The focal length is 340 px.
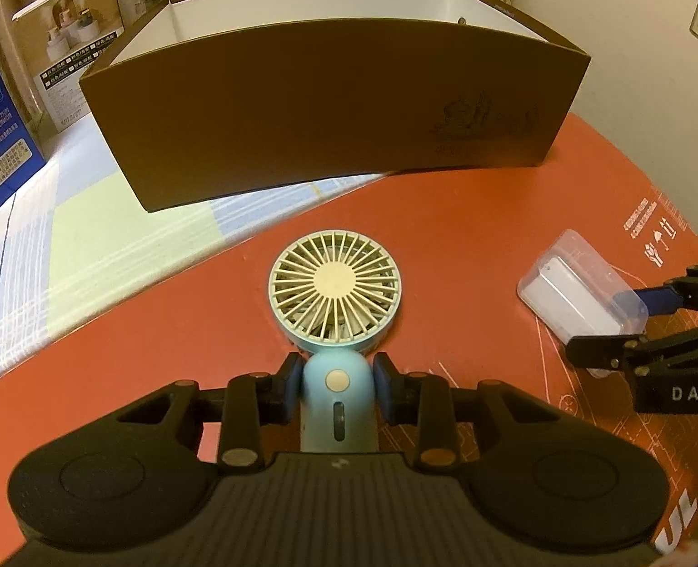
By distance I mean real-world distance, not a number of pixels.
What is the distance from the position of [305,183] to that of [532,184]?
0.189 metres

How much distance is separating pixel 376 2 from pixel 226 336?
0.395 meters

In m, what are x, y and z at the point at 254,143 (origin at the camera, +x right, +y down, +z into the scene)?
(-0.058, -0.086, 0.191)

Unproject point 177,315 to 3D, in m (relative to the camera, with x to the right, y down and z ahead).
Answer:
(-0.101, 0.019, 0.181)

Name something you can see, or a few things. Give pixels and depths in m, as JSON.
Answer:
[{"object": "red cardboard sheet", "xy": [486, 226], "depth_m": 0.223}, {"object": "large open brown box", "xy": [331, 121], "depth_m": 0.190}, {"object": "small blue handheld fan", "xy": [336, 299], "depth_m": 0.152}]

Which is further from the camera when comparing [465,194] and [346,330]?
[465,194]

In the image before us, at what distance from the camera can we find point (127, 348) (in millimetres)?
167

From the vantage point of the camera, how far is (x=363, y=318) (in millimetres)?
151

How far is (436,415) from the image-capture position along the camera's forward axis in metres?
0.080

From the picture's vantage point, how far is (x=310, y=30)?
0.134 metres

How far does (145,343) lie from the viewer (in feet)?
0.558

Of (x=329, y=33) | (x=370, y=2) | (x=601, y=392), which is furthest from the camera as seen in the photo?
(x=370, y=2)

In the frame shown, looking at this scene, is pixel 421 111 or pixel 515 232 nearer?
pixel 421 111

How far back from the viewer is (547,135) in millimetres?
229

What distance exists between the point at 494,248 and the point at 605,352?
0.342ft

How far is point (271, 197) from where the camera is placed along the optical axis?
225mm

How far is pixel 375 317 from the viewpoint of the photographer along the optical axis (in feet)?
0.502
